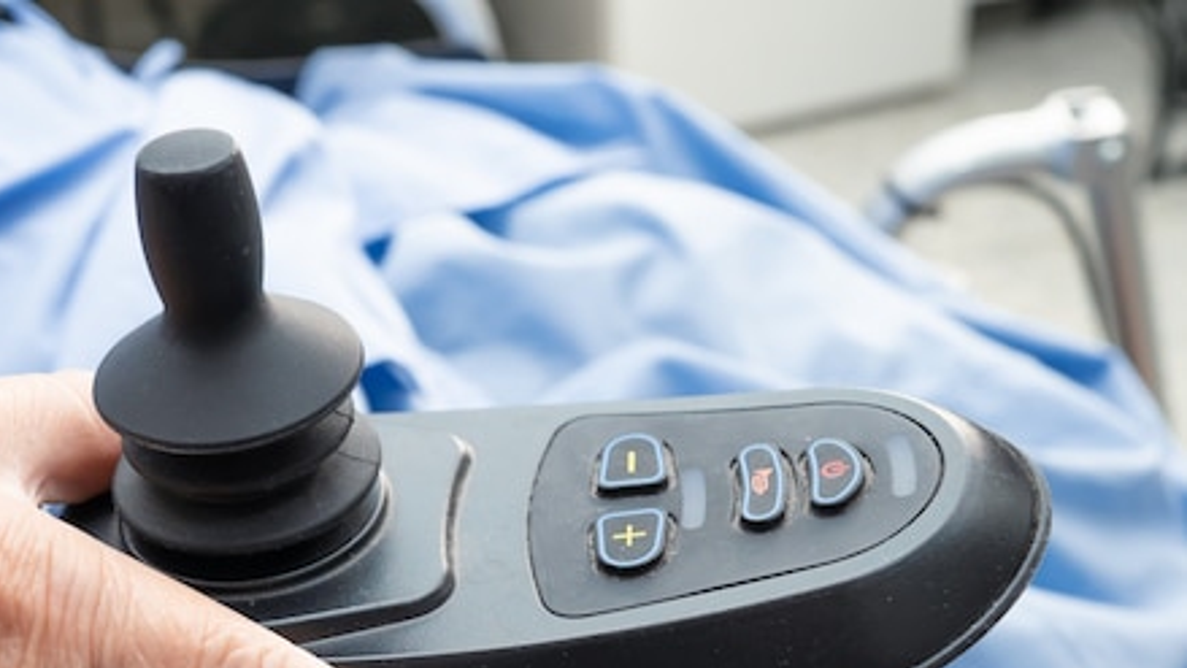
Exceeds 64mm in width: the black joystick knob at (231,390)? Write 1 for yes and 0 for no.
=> 0
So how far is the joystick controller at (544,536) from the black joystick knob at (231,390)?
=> Around 53mm, point to point.
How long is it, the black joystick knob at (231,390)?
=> close to 65mm
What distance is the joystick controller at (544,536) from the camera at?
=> Somewhere near 405mm.
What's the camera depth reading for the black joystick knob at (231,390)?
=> Roughly 390mm.
